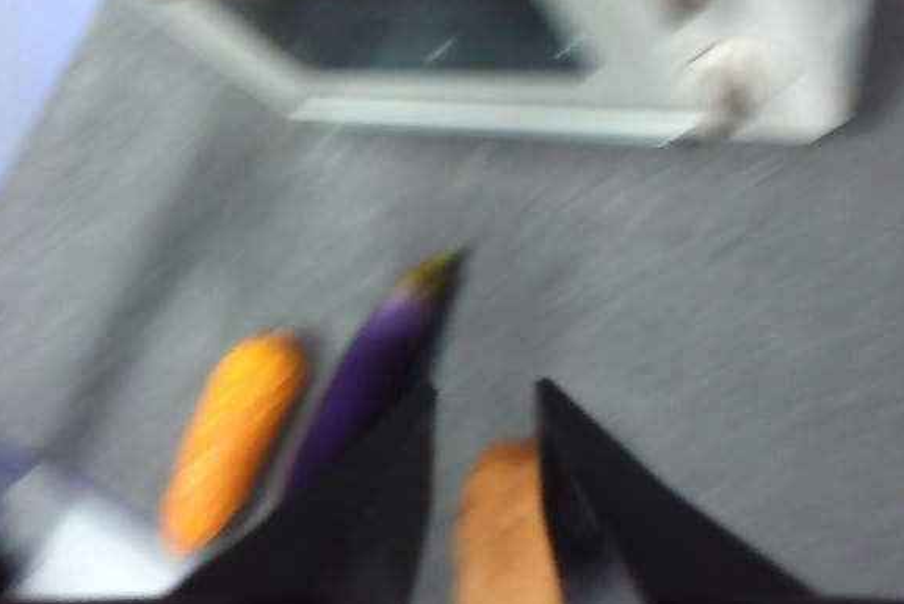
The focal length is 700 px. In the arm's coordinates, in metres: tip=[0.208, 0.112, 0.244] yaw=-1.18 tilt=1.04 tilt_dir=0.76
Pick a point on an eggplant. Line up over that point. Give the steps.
Eggplant: at (368, 369)
Going straight down, the gripper lands at: (767, 563)
Gap right in the image ≈ -0.176 m
Gap up in the image ≈ 0.098 m
Image right, in the arm's axes = (cos(yaw), sin(yaw)) = (cos(-1.18), sin(-1.18)) = (0.381, -0.925)
Image up, in the arm's axes = (-sin(yaw), cos(yaw)) = (0.925, 0.381)
Move = gap right × image right + gap up × image up = -0.176 × (0.381, -0.925) + 0.098 × (0.925, 0.381) = (0.024, 0.200) m
New position = tip + move = (0.208, 0.112) + (0.024, 0.200) = (0.232, 0.312) m
Length of the move = √(0.024² + 0.200²) = 0.201 m
Lined up to begin with (within 0.02 m)? 0.201 ≥ 0.02, so no
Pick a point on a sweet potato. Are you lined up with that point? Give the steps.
Sweet potato: at (503, 545)
Going straight down, the gripper lands at: (767, 563)
Gap right in the image ≈ -0.089 m
Gap up in the image ≈ 0.005 m
Image right, in the arm's axes = (cos(yaw), sin(yaw)) = (cos(-1.18), sin(-1.18)) = (0.381, -0.925)
Image up, in the arm's axes = (-sin(yaw), cos(yaw)) = (0.925, 0.381)
Move = gap right × image right + gap up × image up = -0.089 × (0.381, -0.925) + 0.005 × (0.925, 0.381) = (-0.029, 0.084) m
New position = tip + move = (0.208, 0.112) + (-0.029, 0.084) = (0.179, 0.196) m
Length of the move = √((-0.029)² + 0.084²) = 0.089 m
Lined up (within 0.02 m)? 0.089 ≥ 0.02, so no
